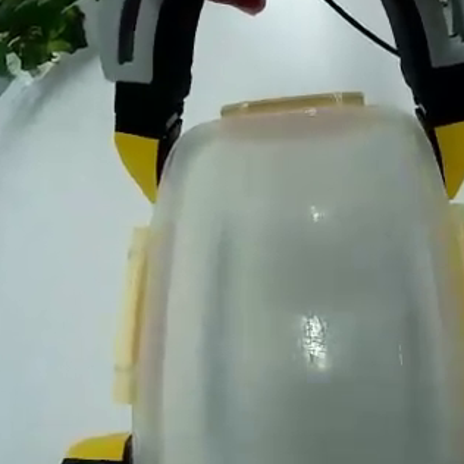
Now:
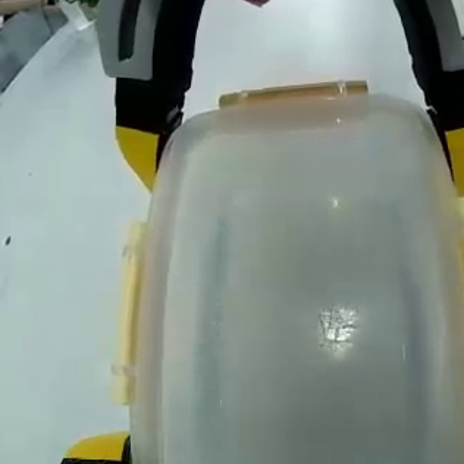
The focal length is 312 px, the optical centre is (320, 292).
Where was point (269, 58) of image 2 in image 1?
[129, 193]
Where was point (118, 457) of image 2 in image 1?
on the gripper
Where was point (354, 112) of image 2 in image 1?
moved
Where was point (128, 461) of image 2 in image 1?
on the gripper
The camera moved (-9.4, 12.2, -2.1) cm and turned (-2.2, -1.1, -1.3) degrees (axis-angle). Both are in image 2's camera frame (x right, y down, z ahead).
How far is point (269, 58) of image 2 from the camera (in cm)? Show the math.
Match in image 1: (129, 193)
Lens distortion: too large to triangulate
Depth by eye ≈ 21.7 cm
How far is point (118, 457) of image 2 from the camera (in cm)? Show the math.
Match in image 1: it moves with the camera, so can't triangulate
Depth by eye ≈ 7.0 cm
